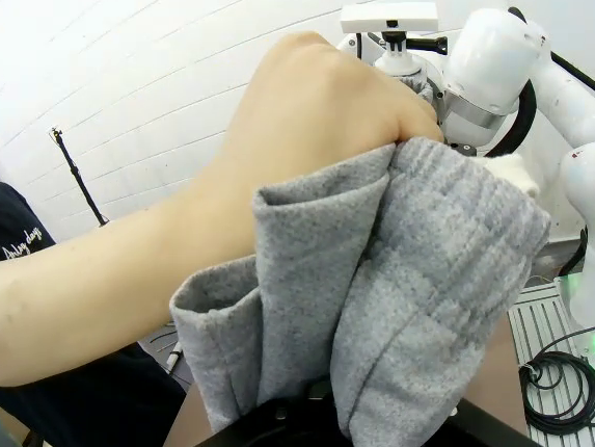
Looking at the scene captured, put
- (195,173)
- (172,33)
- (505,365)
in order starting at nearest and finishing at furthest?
(505,365), (172,33), (195,173)

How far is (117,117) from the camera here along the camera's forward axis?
6.135ft

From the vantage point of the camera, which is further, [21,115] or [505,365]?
[21,115]

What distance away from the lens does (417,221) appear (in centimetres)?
8.2

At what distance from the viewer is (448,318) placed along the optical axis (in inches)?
2.99

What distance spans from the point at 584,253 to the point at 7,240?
105.1cm

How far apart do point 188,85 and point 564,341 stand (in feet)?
5.84

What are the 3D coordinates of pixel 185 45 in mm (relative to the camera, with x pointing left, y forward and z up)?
(529, 1590, 845)

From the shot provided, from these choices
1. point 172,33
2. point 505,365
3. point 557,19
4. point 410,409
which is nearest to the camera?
point 410,409

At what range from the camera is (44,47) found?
5.587 feet

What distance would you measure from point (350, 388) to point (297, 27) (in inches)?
64.48

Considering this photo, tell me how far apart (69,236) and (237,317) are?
9.907ft

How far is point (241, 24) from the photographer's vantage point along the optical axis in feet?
4.92

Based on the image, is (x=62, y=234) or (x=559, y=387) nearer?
(x=559, y=387)

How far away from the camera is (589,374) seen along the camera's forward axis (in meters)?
0.49

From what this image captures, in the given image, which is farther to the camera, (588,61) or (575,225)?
(575,225)

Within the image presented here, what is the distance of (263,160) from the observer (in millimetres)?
151

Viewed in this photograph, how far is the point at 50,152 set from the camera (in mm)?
2117

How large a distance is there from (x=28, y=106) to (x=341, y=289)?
106.71 inches

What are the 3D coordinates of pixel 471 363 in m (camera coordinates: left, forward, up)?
(-0.040, 0.076, -0.032)

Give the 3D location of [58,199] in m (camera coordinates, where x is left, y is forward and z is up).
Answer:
(1.729, 2.341, 0.192)

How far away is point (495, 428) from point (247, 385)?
0.07m

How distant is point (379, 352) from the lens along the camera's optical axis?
0.264 ft
